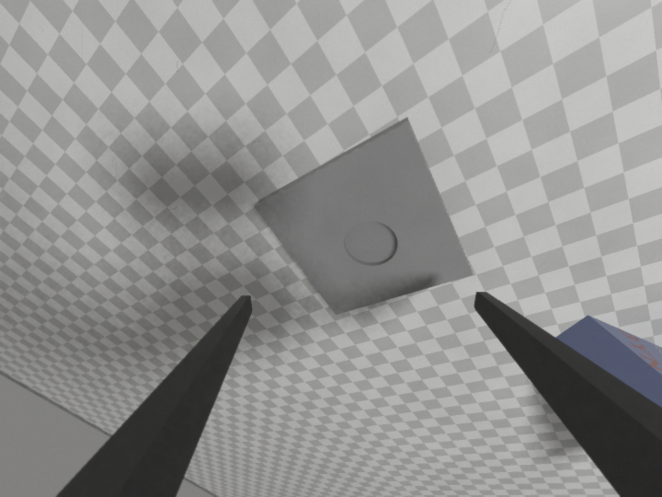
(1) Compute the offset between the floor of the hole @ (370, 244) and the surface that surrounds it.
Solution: 3 mm
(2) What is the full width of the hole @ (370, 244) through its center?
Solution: 28 mm
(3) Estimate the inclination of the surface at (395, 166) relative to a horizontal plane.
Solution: 0 degrees
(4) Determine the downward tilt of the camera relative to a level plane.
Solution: 54 degrees
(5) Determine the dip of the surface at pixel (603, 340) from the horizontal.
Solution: 48 degrees
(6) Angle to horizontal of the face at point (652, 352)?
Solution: 90 degrees
